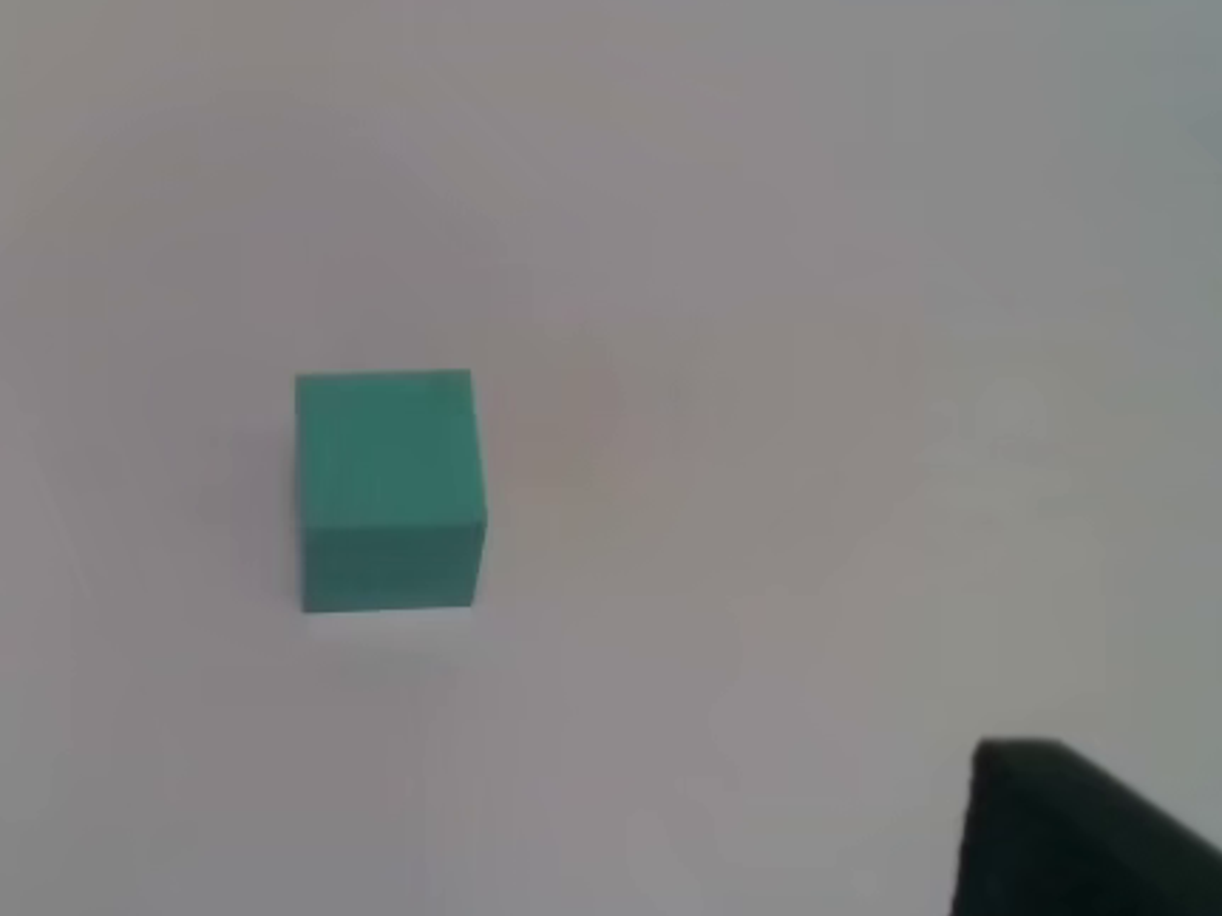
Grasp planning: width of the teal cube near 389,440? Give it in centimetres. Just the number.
3.5
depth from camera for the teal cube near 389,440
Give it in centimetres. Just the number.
33.7
